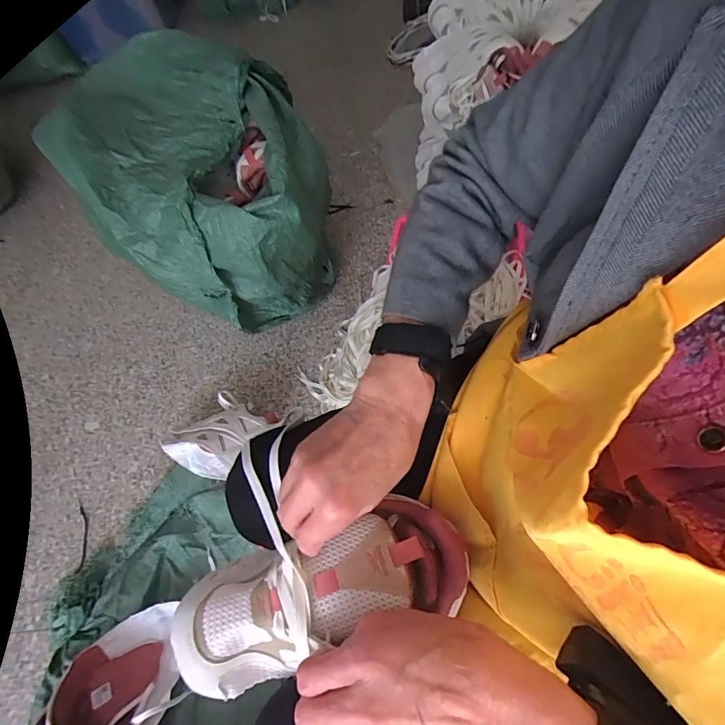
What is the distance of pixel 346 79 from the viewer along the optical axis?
2.994ft

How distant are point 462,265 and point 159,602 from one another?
700 mm

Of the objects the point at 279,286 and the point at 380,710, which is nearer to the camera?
the point at 380,710

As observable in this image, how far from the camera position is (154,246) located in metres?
0.641

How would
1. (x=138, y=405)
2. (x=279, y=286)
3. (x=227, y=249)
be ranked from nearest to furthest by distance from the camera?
(x=227, y=249)
(x=279, y=286)
(x=138, y=405)

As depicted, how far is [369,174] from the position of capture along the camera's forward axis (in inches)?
36.82

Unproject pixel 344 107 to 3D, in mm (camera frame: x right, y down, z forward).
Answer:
(-45, -642, 1004)

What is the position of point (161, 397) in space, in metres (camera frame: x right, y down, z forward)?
(-0.431, 0.076, 0.855)

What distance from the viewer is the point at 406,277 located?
0.311 m

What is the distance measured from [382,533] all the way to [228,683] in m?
0.151

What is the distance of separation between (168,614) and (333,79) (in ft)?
3.610

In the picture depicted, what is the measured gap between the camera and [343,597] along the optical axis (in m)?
0.286

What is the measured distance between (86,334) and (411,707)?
1025mm

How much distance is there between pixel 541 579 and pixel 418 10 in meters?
1.016

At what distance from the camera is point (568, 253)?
0.862 ft

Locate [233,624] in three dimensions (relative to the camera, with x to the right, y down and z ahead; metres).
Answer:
(-0.092, 0.187, 0.285)

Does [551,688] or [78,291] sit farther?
[78,291]

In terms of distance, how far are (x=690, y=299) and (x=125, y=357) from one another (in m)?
1.000

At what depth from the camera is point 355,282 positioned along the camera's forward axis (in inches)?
35.38

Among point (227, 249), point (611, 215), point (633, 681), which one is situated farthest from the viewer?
point (227, 249)

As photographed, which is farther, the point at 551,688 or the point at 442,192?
the point at 442,192

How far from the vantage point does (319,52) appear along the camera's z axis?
808 millimetres

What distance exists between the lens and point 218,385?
0.856 metres
